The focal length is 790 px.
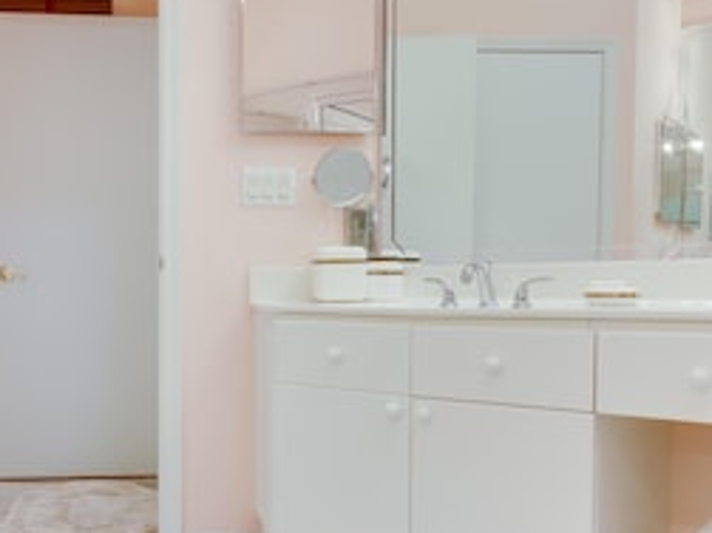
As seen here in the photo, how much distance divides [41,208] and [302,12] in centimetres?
155

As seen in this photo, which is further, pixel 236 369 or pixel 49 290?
pixel 49 290

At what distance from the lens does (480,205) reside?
7.48 feet

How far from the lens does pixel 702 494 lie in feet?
6.66

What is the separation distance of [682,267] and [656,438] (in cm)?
39

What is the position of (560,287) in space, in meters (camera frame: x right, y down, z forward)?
(0.48, 0.06, 2.14)

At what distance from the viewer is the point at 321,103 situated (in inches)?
94.4

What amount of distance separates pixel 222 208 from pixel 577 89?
38.6 inches

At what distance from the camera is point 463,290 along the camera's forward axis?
2296mm

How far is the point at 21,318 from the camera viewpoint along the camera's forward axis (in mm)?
3203

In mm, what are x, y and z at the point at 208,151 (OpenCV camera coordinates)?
(-452, -340, 2340)

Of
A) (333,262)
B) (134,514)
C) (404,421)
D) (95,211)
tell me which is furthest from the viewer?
(95,211)

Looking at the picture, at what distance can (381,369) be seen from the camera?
1866 mm

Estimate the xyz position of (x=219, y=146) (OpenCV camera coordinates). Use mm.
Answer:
(-420, -357, 2351)

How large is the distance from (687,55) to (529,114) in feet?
1.20

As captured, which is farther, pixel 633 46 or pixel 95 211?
pixel 95 211

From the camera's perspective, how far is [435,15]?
2.36m

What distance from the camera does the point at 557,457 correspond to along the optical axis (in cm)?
166

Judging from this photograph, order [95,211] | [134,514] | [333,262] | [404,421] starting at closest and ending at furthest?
[404,421] < [333,262] < [134,514] < [95,211]

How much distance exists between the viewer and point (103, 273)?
3.32m

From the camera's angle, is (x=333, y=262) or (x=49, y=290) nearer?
(x=333, y=262)

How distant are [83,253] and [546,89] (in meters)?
2.02

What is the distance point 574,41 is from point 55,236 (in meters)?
2.17
